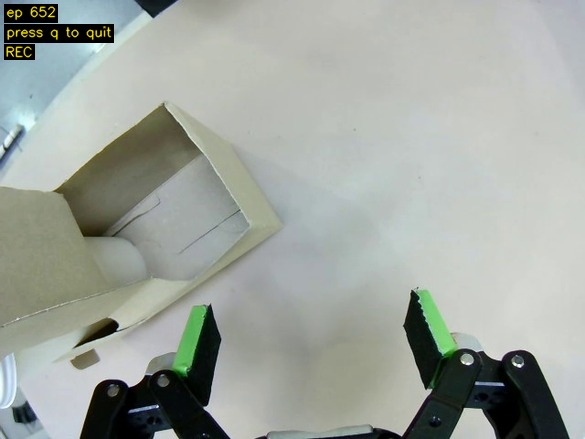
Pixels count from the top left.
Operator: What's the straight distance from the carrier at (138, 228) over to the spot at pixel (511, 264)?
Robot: 11.9in
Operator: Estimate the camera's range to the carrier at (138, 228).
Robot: 10.2in
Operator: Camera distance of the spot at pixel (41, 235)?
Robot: 5.0in
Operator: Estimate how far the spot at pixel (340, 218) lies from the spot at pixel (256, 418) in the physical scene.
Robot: 6.8in
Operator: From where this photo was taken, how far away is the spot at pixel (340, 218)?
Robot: 9.2in
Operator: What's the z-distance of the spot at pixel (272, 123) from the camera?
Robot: 9.7in
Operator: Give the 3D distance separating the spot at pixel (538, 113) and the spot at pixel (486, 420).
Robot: 10.2in
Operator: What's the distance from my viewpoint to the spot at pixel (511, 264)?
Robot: 8.4in
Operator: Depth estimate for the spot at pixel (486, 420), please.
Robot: 8.1in
